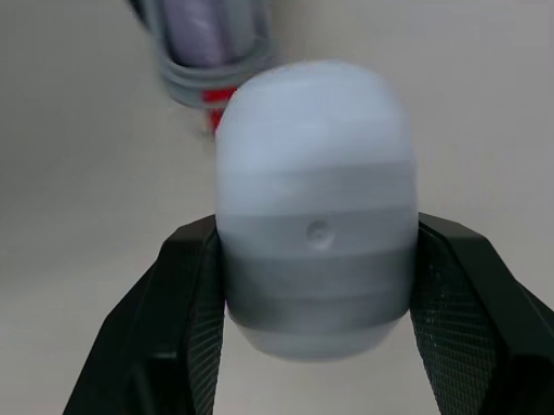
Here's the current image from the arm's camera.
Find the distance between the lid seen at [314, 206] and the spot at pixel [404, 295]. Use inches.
about 1.1 inches
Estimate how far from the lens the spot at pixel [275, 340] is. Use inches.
about 3.4 inches
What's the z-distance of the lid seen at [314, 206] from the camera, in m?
about 0.077 meters
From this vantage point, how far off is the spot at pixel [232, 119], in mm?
about 86 millimeters
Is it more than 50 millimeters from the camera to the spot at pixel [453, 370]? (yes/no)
yes
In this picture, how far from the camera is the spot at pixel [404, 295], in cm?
about 8.6 centimeters
